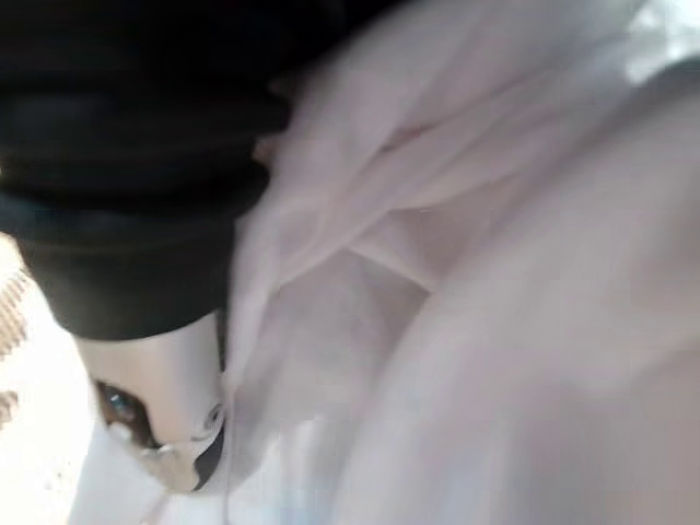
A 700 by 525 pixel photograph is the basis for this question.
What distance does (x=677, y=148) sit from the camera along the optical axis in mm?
126

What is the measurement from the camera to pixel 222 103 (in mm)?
100

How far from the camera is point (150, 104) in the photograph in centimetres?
9.1

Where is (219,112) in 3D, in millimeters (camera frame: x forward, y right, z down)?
(100, -33, -48)

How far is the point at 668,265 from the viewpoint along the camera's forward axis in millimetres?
129

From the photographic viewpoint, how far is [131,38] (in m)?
0.09

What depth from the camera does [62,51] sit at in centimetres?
8.4

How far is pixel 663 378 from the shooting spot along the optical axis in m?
0.13

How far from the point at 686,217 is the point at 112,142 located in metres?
0.20

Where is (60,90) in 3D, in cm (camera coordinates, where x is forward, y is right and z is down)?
(8.4, -6.7, -4.6)

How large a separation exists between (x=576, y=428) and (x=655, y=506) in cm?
3.3

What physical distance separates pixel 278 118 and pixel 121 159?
1.79 inches

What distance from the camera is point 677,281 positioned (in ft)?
0.42

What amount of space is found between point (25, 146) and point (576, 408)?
20.6 cm

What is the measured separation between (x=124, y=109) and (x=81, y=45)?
0.057 ft

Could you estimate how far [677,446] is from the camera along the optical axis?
0.12 m

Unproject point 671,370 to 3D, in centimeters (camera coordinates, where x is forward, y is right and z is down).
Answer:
(13.2, 12.9, 3.5)

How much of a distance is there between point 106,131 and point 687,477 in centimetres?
21.6
